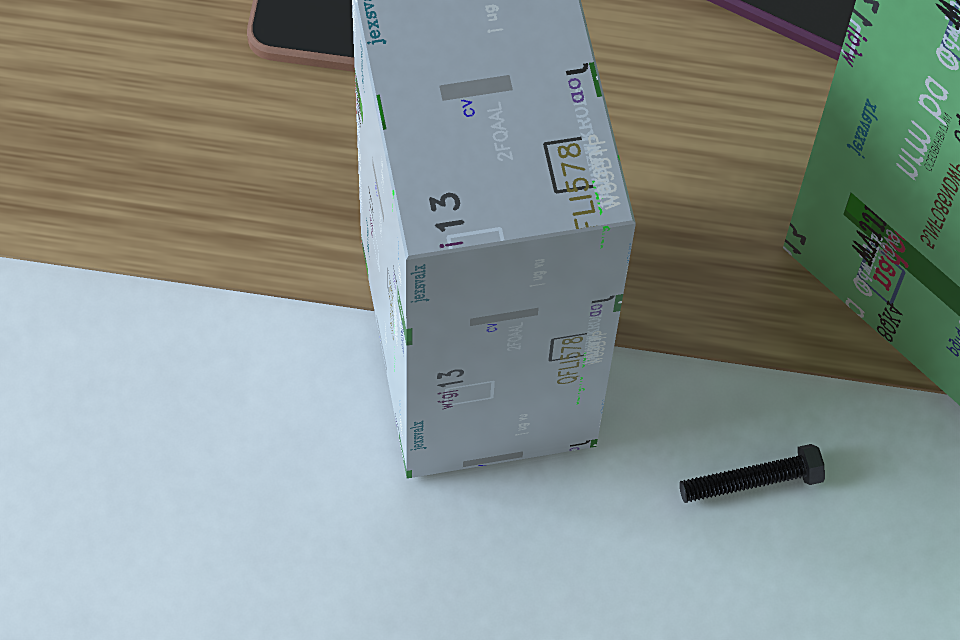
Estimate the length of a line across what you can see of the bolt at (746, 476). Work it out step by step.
Actual size ≈ 4.9 cm
Opposite edges: (680, 490), (823, 461)
Size in the image = √((823 − 680)² + (490 − 461)²) = 146 px
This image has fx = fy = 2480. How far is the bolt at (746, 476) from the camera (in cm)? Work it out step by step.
Distance from the camera = focal length × actual size ÷ size in the image = 2480 × 4.9 ÷ 146 = 83.2 cm
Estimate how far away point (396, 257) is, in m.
0.725
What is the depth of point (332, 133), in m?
0.897
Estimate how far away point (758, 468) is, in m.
0.838
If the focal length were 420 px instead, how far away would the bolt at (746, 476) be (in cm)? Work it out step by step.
Distance from the camera = focal length × actual size ÷ size in the image = 420 × 4.9 ÷ 146 = 14.1 cm
